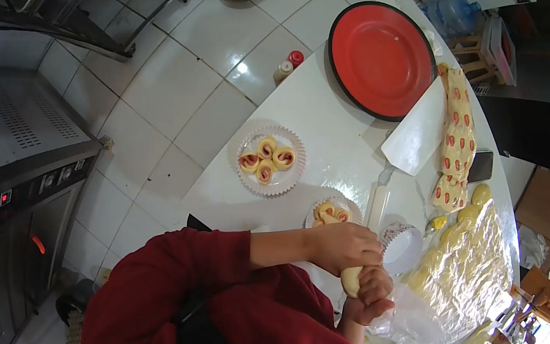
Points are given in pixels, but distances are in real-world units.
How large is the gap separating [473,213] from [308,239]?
1.453 ft

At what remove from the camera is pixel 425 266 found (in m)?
0.441

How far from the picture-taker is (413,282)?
451 millimetres

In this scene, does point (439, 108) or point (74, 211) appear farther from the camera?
point (74, 211)

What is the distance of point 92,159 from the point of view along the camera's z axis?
2.992ft

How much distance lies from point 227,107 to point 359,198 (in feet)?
2.930

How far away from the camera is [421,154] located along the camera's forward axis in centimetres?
40.1

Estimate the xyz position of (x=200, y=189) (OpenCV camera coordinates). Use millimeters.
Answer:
(-120, 26, 377)

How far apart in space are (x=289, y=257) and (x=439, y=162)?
14.33 inches

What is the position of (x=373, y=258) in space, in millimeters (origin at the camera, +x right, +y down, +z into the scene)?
(128, 110, 280)

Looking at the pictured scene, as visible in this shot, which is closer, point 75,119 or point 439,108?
point 439,108

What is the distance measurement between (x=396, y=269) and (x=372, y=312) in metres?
0.260

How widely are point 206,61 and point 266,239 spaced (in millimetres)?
1043

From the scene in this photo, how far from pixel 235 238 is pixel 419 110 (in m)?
0.365

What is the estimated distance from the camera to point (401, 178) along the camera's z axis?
41.7 cm

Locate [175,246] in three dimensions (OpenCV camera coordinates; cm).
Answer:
(-13.3, 9.5, 28.9)

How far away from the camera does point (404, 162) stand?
0.388 metres

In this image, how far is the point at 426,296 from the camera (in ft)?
1.493

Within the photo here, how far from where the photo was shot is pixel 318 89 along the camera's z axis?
369 millimetres

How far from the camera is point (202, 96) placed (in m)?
1.103
